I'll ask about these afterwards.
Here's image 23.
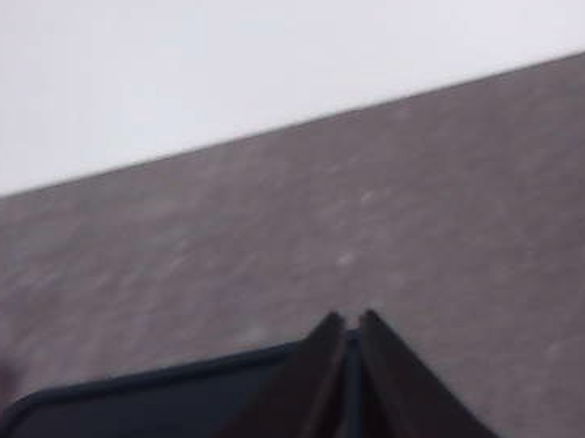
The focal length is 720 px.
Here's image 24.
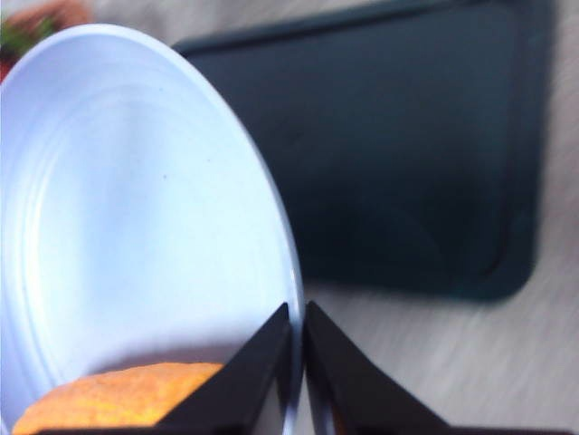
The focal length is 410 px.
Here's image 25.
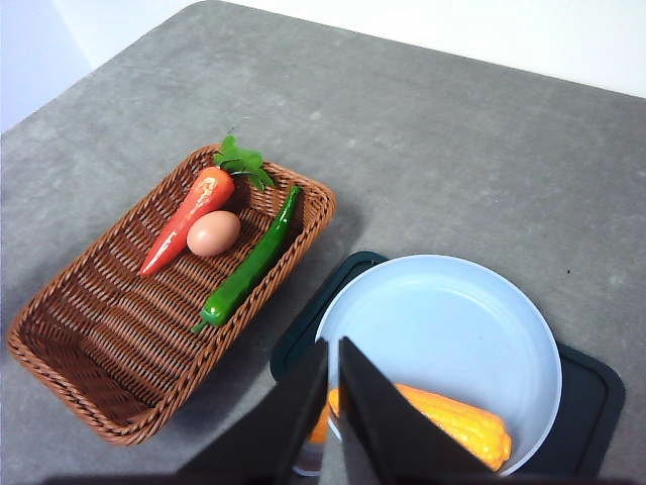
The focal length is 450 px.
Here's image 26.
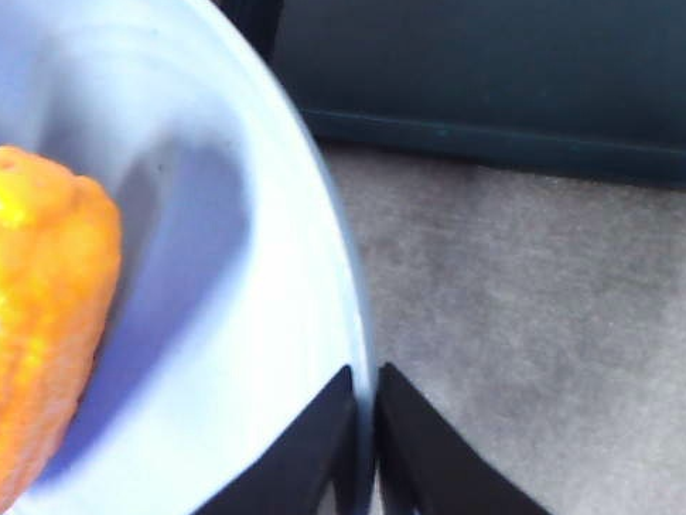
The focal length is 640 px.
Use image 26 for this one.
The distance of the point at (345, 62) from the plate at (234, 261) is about 149 mm.
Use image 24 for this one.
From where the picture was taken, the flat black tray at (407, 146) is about 222 mm away.
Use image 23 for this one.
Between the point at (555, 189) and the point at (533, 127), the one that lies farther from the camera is the point at (533, 127).
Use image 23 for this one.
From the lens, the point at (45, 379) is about 537 mm away.
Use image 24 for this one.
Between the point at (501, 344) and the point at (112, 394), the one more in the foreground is the point at (112, 394).
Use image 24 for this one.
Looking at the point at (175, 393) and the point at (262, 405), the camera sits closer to the point at (262, 405).
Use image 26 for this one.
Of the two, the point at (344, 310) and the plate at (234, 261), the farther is the plate at (234, 261).
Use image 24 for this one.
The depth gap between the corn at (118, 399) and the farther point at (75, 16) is 192 mm.
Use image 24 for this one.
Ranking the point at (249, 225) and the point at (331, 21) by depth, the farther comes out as the point at (331, 21).
